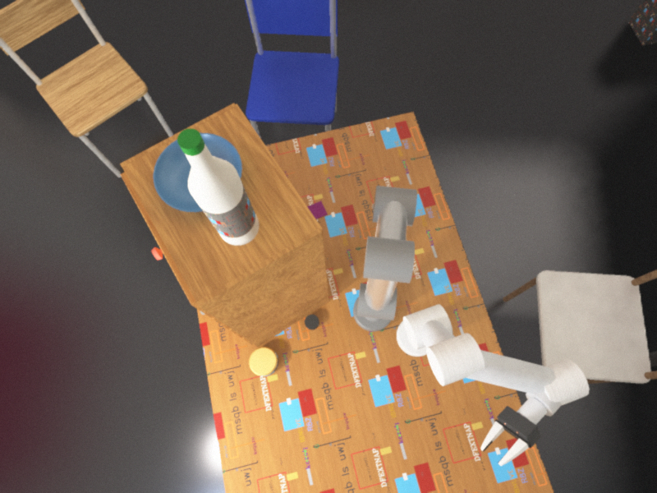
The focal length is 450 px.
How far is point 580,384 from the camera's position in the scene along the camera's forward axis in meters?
1.062

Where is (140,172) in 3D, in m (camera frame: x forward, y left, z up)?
(0.895, 0.374, 0.146)

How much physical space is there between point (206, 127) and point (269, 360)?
2.372 feet

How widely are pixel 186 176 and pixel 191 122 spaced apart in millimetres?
2055

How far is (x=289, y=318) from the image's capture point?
1.312 meters

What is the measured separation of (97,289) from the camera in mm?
2431

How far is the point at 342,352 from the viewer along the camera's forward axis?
54.47 inches

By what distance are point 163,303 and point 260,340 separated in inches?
49.41

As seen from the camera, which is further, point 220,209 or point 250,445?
point 250,445

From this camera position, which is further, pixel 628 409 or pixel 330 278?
pixel 628 409

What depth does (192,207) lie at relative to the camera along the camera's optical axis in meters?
0.850

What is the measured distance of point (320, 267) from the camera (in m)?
1.047

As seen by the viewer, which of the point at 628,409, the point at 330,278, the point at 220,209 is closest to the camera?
the point at 220,209

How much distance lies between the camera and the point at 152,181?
2.914 ft

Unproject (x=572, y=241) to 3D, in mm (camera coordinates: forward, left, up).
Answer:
(2459, -1331, 25)

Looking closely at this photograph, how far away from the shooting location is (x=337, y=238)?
1505mm

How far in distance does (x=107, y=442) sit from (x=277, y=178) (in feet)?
6.374

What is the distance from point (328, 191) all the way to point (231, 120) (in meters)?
0.667

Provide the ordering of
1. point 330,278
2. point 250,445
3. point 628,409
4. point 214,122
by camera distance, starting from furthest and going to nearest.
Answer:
point 628,409
point 330,278
point 250,445
point 214,122

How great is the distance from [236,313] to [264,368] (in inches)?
16.87

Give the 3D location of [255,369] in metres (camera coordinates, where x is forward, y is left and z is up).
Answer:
(1.339, 0.216, -0.364)

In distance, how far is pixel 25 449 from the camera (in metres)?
2.178

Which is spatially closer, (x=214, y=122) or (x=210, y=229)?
(x=210, y=229)
